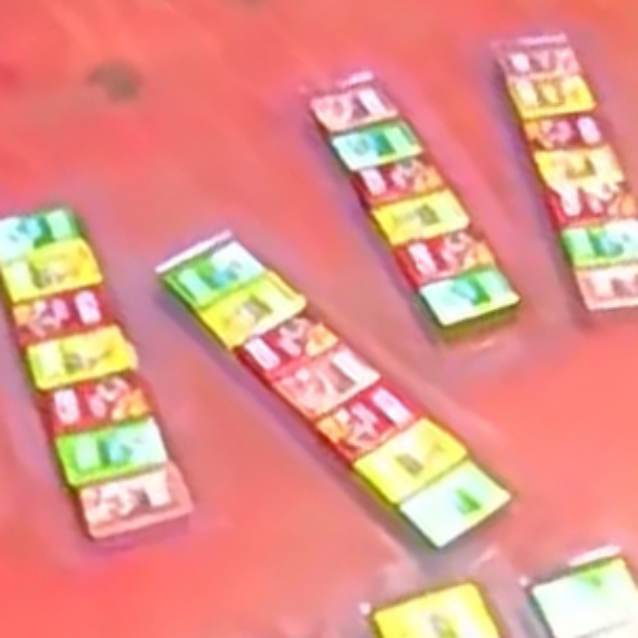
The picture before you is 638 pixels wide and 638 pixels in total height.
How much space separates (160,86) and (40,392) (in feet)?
0.462

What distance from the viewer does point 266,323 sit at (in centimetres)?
44.9

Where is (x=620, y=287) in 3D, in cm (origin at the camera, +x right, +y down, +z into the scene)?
(8.6, -0.9, 46.2)

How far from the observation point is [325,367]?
43.8 cm

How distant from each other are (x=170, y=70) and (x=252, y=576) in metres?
0.211

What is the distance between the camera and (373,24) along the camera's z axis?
56.5cm

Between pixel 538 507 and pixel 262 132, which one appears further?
pixel 262 132

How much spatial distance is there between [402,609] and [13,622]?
0.300ft

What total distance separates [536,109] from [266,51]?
9.7 centimetres

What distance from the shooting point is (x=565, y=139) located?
0.507 m

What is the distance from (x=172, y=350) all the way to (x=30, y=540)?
7.1cm

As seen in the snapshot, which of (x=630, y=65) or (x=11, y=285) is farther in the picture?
(x=630, y=65)

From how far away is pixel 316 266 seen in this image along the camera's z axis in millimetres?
466

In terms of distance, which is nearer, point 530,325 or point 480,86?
point 530,325

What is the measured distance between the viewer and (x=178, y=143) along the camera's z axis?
1.677 feet

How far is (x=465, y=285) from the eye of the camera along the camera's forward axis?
0.459m

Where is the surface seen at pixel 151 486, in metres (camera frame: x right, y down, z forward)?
(-0.042, 0.042, 0.410)

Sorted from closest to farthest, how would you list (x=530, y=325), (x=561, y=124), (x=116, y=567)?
1. (x=116, y=567)
2. (x=530, y=325)
3. (x=561, y=124)

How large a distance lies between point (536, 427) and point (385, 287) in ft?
0.209

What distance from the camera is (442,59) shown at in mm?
546

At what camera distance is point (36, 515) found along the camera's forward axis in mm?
404

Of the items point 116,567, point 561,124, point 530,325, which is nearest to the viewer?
point 116,567

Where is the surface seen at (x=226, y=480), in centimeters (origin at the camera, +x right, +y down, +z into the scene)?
(-2.3, 4.1, 41.4)
